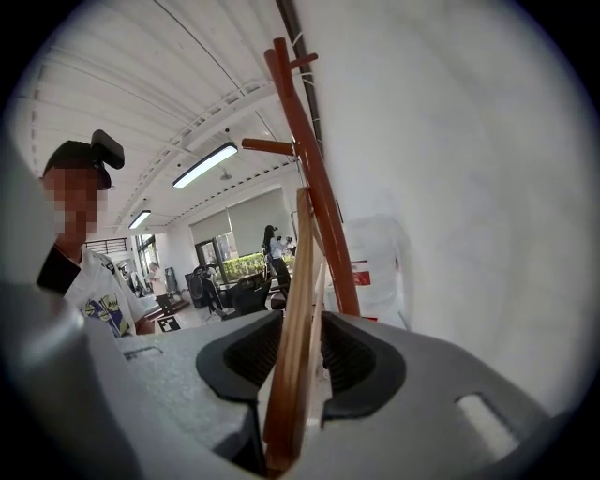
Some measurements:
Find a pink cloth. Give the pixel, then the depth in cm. Pink cloth not found
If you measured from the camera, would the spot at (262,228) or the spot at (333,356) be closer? spot at (333,356)
